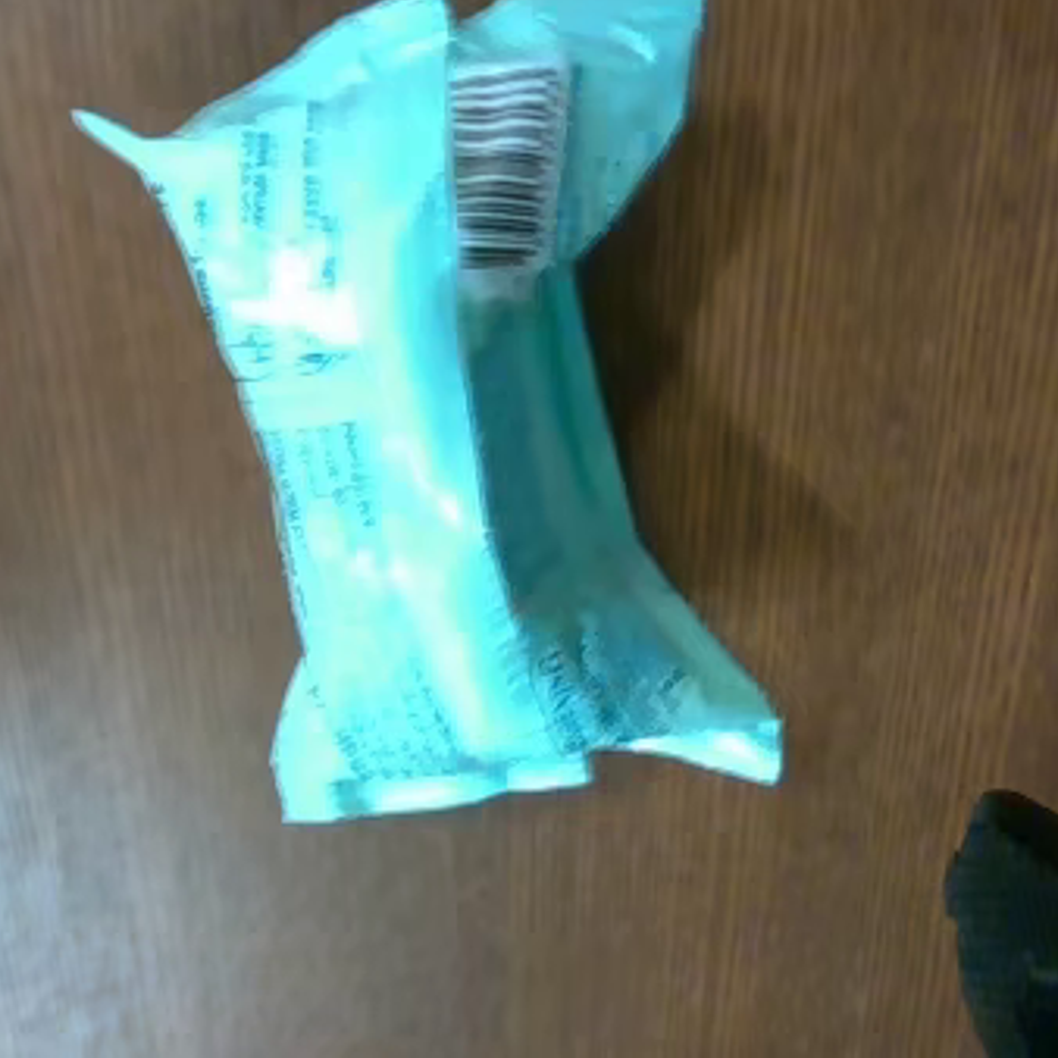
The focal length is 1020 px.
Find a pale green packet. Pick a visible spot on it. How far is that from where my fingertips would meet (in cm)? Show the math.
Where the fingertips would meet: pixel (448, 857), depth ≈ 9.5 cm
Pale green packet: pixel (508, 649), depth ≈ 13.0 cm
Ahead = object depth - fingertip depth = 13.0 - 9.5 = 3.5 cm
Right of the fingertips ≈ 0.7 cm
Down from the fingertips ≈ -1.4 cm
Total distance = √(ahead² + right² + down²) = √(3.5² + 0.7² + (-1.4)²) = 3.8 cm
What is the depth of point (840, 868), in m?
0.20
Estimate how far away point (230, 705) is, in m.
0.18
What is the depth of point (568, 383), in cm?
15.6
